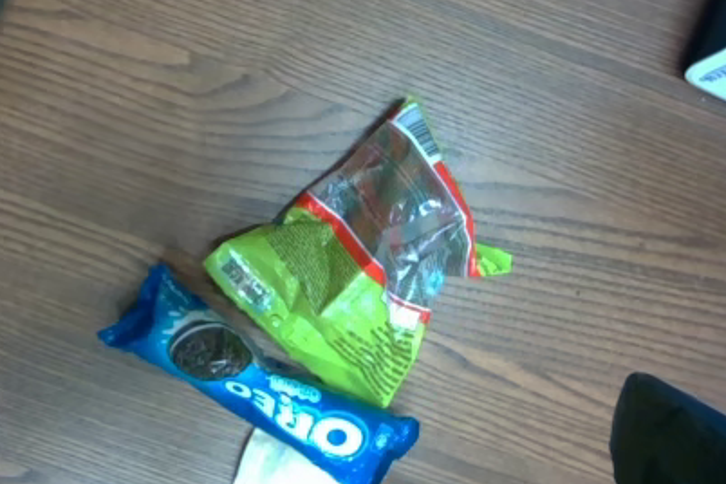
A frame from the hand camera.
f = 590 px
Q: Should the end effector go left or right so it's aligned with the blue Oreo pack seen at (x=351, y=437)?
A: right
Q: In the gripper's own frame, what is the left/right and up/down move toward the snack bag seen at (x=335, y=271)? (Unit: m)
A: To center the snack bag seen at (x=335, y=271) on the tool axis, the gripper moves 0.024 m right and 0.119 m down.
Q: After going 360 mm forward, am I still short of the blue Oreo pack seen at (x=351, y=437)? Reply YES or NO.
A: NO
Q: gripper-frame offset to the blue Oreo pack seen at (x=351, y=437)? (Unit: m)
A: You'd move 0.033 m right, 0.204 m down and 0.175 m forward.
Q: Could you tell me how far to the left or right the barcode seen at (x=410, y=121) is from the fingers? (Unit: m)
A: About 0.070 m right.
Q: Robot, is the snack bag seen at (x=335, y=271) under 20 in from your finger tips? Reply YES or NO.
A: YES
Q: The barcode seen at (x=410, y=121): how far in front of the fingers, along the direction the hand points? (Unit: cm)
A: 27.0 cm forward.
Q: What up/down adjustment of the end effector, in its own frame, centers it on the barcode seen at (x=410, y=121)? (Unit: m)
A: The up/down offset of the barcode seen at (x=410, y=121) from the tool axis, in the gripper frame, is 0.043 m down.
